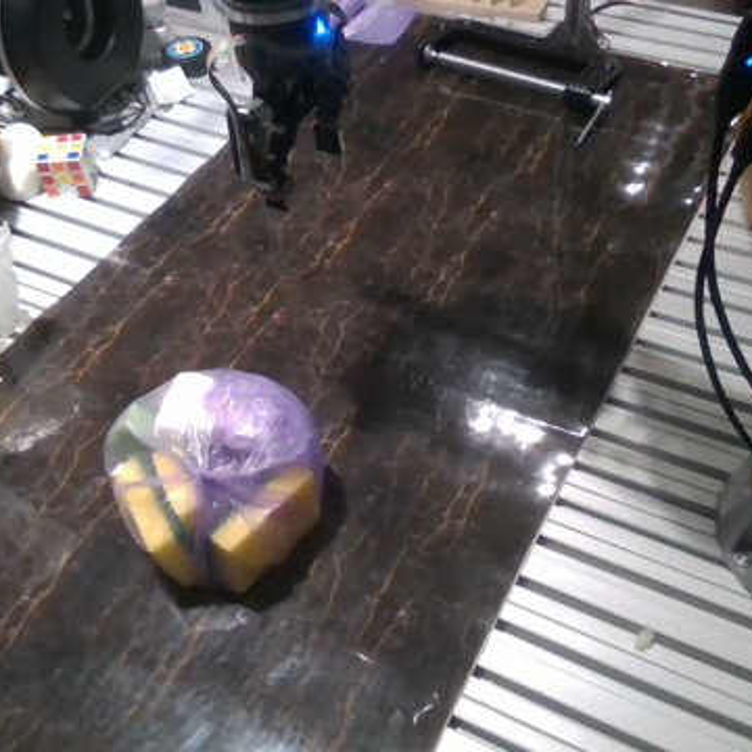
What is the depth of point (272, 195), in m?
0.785
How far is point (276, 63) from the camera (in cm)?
71.4
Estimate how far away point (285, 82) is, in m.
0.742
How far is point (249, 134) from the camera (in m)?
0.727
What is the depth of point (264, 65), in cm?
71.7
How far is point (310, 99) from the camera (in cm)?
78.2
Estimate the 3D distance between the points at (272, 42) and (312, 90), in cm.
8.2
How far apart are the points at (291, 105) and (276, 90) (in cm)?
2.0
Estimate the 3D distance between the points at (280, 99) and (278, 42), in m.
0.052
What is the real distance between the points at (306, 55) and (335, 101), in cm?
10.3
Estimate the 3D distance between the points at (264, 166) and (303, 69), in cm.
7.9
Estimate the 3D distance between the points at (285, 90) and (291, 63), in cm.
3.3
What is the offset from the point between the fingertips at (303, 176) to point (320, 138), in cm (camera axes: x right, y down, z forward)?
1.2, -3.8, 2.1
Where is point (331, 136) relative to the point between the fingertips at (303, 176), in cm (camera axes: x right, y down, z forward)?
2.2, -3.8, 1.3
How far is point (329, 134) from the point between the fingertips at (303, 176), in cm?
4.6
